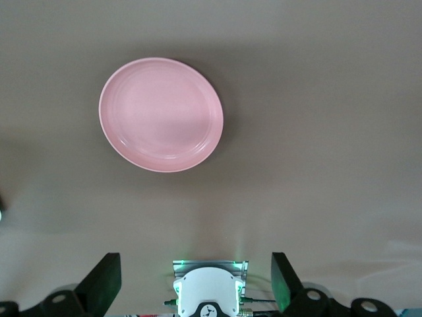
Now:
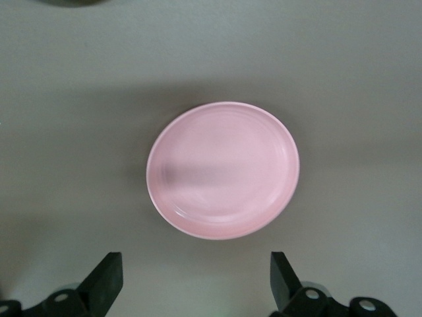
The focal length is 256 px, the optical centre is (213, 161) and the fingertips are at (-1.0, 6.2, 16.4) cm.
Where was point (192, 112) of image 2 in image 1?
[129, 65]
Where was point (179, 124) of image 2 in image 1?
[120, 75]
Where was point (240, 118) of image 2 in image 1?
[172, 72]
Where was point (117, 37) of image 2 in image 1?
out of view
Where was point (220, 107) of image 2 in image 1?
[153, 62]
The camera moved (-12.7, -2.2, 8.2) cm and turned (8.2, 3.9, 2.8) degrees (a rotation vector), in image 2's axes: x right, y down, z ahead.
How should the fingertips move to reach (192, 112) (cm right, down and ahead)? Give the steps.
In image 1: (129, 65)
Lens distortion: small
Corrected for the turn = (129, 65) rotated by (-8.2, -3.9, -2.8) degrees = (109, 108)
Disparity in x = 109 - 192 = -83 px
Pixels from centre = 109 - 213 = -104 px
Depth = (focal length * move right - pixels from centre * move ahead) / disparity = (256 * (-12.7) - (-104) * 8.2) / (-83) = (-3251.2 - (-852.8)) / (-83) = -2398.4 / (-83) = 28.9 cm
Right of the camera = (x - centre x) * depth / focal length = (192 - 213) * 28.9 / 256 = -2.4 cm
Down from the camera = (y - centre y) * depth / focal length = (112 - 161) * 28.9 / 256 = -5.5 cm
From the fingertips = (right, down, depth) - fingertips = (-2.4, -5.5, 28.9) - (-1.0, 6.2, 16.4) = (-1.4, -11.7, 12.5) cm
Between the fingers? no
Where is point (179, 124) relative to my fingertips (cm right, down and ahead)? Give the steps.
In image 1: (120, 75)
Lens distortion: small
Corrected for the turn = (120, 75) rotated by (-8.2, -3.9, -2.8) degrees = (100, 117)
Disparity in x = 100 - 179 = -79 px
Pixels from centre = 100 - 213 = -113 px
Depth = (focal length * move right - pixels from centre * move ahead) / disparity = (256 * (-12.7) - (-113) * 8.2) / (-79) = (-3251.2 - (-926.6)) / (-79) = -2324.6 / (-79) = 29.4 cm
Right of the camera = (x - centre x) * depth / focal length = (179 - 213) * 29.4 / 256 = -3.9 cm
Down from the camera = (y - centre y) * depth / focal length = (124 - 161) * 29.4 / 256 = -4.2 cm
From the fingertips = (right, down, depth) - fingertips = (-3.9, -4.2, 29.4) - (-1.0, 6.2, 16.4) = (-2.9, -10.4, 13.0) cm
Between the fingers? no
